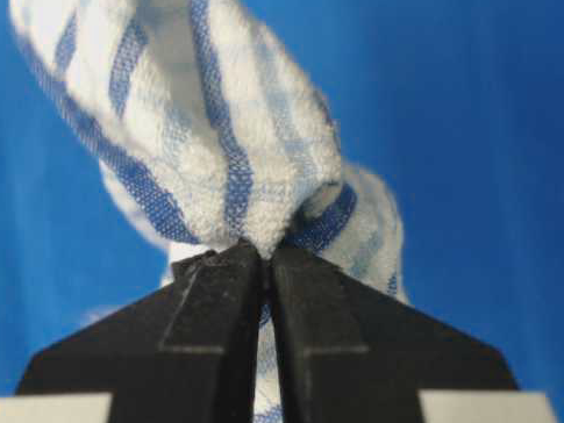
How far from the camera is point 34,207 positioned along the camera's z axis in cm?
39.5

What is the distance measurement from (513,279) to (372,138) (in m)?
0.112

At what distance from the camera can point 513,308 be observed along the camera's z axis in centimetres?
42.2

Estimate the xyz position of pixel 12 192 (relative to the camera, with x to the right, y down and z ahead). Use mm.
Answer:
(-142, -10, 395)

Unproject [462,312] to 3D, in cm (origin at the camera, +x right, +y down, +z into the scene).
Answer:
(9.9, 5.5, 41.8)

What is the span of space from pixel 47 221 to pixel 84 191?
0.025 meters

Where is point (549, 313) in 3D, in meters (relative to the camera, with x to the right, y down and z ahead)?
(0.149, 0.057, 0.425)

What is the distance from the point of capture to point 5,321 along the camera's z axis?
0.385 m

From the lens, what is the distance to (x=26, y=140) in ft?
1.310

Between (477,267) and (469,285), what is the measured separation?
1.1cm

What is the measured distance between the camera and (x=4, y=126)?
0.399m

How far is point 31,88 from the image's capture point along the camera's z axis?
0.406 m

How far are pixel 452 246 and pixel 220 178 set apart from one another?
0.963ft

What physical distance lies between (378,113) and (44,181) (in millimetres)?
191

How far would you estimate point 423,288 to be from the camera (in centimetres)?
41.7

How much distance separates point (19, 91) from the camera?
15.89 inches

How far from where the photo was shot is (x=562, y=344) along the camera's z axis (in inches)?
16.61
